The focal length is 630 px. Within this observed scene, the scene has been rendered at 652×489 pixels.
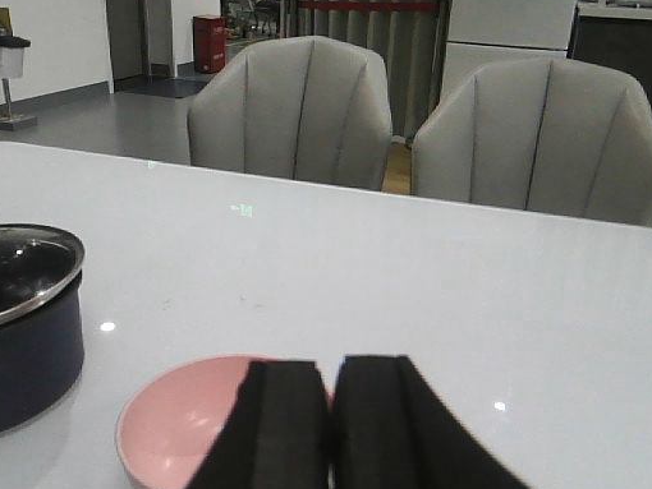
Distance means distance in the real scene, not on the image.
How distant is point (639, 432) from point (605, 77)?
0.97 m

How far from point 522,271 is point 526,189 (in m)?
0.66

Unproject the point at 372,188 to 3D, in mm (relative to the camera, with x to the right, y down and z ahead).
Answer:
(100, -121, 1355)

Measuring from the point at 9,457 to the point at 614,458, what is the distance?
16.51 inches

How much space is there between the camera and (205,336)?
576 millimetres

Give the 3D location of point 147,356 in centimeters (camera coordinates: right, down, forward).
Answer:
(-15.3, 9.7, 54.1)

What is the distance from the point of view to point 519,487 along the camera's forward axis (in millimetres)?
77

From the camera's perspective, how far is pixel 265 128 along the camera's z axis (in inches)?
58.69

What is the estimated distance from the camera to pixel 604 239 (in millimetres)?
829

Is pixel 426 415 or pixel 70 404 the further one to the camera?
pixel 70 404

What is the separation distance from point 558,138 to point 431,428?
1.31 m

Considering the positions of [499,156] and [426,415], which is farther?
[499,156]

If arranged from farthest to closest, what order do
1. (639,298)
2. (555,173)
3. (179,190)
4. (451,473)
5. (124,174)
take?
(555,173) > (124,174) > (179,190) > (639,298) > (451,473)

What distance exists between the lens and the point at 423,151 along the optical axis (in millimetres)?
1274

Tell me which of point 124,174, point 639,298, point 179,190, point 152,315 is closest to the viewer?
point 152,315

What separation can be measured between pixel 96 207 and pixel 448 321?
0.51 m

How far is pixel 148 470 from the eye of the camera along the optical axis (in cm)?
38.0

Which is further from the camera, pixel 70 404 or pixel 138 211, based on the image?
pixel 138 211

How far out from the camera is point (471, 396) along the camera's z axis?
20.27 inches

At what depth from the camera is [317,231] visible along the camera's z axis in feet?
2.67

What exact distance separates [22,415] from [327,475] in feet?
1.42

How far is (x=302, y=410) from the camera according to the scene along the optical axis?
9.6 centimetres

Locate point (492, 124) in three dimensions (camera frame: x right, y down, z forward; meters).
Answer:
(0.347, -0.250, 1.318)
